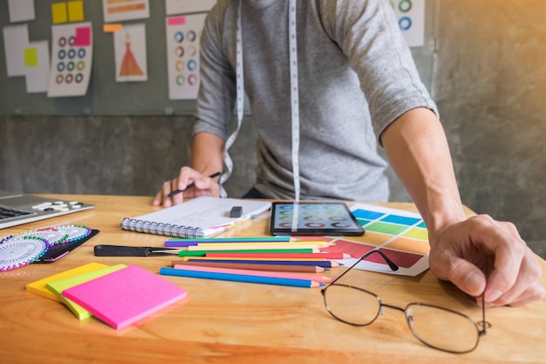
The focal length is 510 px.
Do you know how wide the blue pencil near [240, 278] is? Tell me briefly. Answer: About 0.7 centimeters, judging by the image.
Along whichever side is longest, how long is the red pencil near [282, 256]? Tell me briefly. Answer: It's 15.5 centimeters long.
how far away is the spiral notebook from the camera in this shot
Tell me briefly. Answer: That's 73.3 centimeters.
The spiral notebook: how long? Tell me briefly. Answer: around 21.1 centimeters
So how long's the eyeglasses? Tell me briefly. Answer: Probably 14.4 centimeters.
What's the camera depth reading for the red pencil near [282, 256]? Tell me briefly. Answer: 54.4 centimeters or so.
